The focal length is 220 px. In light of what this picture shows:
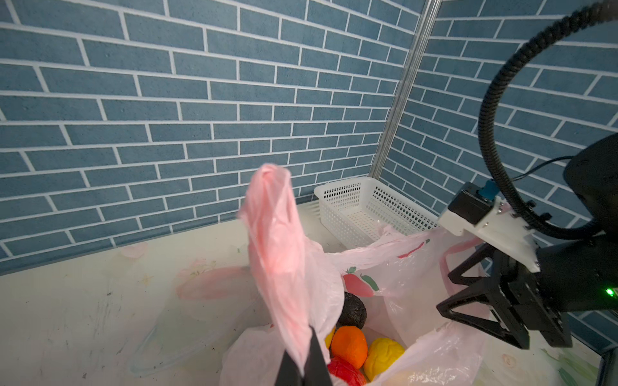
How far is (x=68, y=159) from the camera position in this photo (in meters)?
0.411

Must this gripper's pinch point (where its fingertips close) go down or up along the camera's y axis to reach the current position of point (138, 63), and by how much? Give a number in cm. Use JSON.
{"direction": "up", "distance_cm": 29.7}

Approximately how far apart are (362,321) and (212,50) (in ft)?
1.874

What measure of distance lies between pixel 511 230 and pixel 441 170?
61.9 centimetres

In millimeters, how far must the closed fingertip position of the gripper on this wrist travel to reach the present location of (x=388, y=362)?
308

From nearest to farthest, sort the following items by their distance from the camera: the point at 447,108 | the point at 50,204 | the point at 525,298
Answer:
the point at 525,298, the point at 50,204, the point at 447,108

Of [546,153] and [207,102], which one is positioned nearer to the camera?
[207,102]

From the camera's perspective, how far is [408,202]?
66.9cm

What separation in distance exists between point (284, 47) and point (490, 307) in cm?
58.3

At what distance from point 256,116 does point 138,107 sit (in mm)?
246

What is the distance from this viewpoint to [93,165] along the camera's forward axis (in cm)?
43.5

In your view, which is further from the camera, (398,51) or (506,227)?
(398,51)

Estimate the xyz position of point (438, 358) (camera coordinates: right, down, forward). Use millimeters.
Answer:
(163, 168, 255)

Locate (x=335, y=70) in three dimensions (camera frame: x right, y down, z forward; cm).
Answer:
(9.5, -36.0, 61.1)

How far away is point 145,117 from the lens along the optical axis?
441 mm

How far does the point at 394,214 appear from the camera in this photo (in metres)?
0.709

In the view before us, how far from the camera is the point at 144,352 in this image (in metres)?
0.354

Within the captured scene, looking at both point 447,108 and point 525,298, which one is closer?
point 525,298

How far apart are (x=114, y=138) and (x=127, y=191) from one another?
113mm

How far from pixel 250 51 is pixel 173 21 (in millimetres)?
147

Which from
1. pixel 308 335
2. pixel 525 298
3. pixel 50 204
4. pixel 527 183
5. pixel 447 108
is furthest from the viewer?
pixel 447 108

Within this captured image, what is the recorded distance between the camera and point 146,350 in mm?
358

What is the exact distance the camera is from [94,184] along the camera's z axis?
451 mm

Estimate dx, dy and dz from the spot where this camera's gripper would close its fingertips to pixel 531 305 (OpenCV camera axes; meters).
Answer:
(0.196, 0.028, 0.088)

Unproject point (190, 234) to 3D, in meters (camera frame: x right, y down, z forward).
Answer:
(-0.297, 0.068, 0.574)

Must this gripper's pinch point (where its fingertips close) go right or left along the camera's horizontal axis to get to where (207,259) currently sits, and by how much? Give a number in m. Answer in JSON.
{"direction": "left", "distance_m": 0.225}

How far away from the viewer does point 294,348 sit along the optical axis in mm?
79
